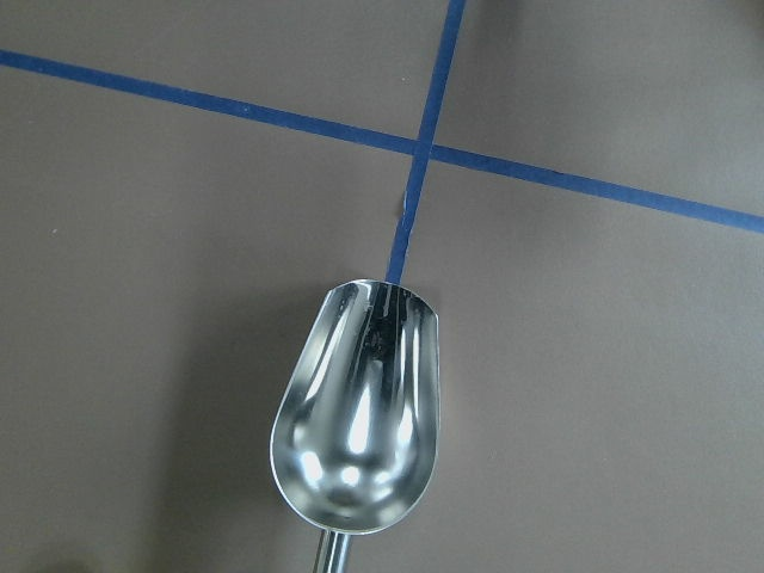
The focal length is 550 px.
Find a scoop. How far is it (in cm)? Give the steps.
Location: (356, 426)
Opposite edges: (354, 281), (354, 534)
Apparent span = 534 - 281 = 253 px
Actual span ≈ 14.9 cm
Distance = focal length · actual span / apparent span = 550 · 14.9 / 253 = 32.4 cm
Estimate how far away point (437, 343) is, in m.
0.357
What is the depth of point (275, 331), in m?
0.363
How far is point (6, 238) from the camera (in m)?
0.363
